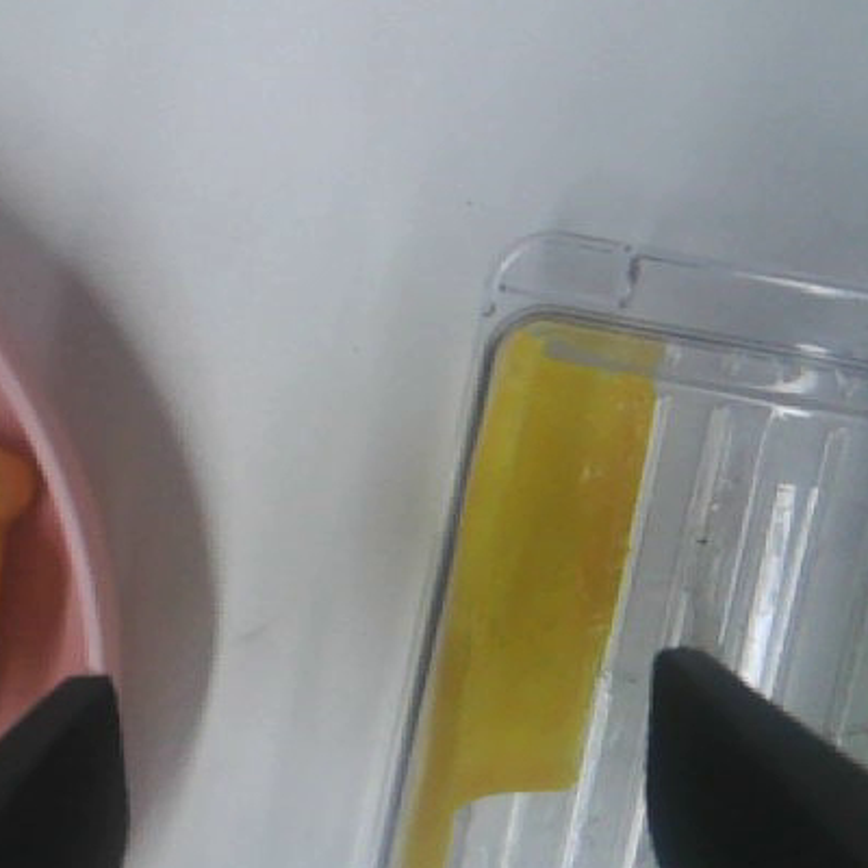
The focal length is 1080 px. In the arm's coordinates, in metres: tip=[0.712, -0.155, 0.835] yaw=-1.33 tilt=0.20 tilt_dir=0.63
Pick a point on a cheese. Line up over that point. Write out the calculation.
Cheese: at (534, 584)
Spot straight below the gripper: (394, 530)
Error right in the image: about 0.026 m
Error up in the image: about -0.007 m
Image right, in the arm's axes = (cos(yaw), sin(yaw)) = (cos(-1.33), sin(-1.33)) = (0.238, -0.971)
Image up, in the arm's axes = (-sin(yaw), cos(yaw)) = (0.971, 0.238)
Move = error right * image right + error up * image up = 0.026 * (0.238, -0.971) + (-0.007) * (0.971, 0.238) = (-0.001, -0.027) m
New position = tip + move = (0.712, -0.155) + (-0.001, -0.027) = (0.711, -0.182) m
Distance to move = sqrt((-0.001)^2 + (-0.027)^2) = 0.027 m
Lined up before moving (within 0.02 m)? 0.027 >= 0.02, so no
